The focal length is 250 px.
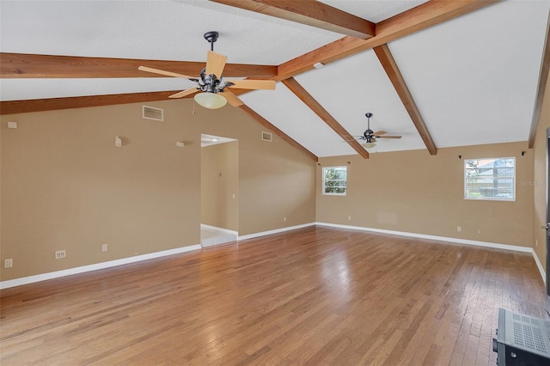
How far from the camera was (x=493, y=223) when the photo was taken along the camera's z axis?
227 inches

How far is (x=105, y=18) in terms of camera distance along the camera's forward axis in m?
2.06

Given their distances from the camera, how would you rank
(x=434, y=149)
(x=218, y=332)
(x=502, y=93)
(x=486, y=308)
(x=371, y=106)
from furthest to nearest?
(x=434, y=149) → (x=371, y=106) → (x=502, y=93) → (x=486, y=308) → (x=218, y=332)

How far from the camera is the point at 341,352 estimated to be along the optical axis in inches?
84.8

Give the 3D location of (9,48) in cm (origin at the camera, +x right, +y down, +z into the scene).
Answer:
(-241, -122, 229)

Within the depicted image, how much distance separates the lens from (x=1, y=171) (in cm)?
345

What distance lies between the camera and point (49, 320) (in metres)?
2.69

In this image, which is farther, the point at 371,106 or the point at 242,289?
the point at 371,106

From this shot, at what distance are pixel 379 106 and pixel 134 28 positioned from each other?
449 centimetres

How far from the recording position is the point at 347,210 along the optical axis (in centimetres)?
817

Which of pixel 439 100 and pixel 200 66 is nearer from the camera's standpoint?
pixel 200 66

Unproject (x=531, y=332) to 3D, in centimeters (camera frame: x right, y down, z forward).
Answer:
(153, 89, 150)

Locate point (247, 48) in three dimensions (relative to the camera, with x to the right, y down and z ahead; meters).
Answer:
(-0.37, -1.76, 3.30)

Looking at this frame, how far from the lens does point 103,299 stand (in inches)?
124

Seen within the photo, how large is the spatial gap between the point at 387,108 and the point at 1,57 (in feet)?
18.5

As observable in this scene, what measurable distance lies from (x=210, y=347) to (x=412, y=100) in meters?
4.85

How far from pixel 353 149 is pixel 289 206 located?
2632 millimetres

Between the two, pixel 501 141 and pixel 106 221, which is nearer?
pixel 106 221

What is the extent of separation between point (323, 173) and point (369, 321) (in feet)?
21.3

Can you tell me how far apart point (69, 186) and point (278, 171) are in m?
4.90

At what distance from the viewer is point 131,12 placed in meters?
2.05

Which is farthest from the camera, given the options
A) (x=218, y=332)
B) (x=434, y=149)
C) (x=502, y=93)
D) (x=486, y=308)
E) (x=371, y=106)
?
(x=434, y=149)

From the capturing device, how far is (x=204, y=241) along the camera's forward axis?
19.1 ft
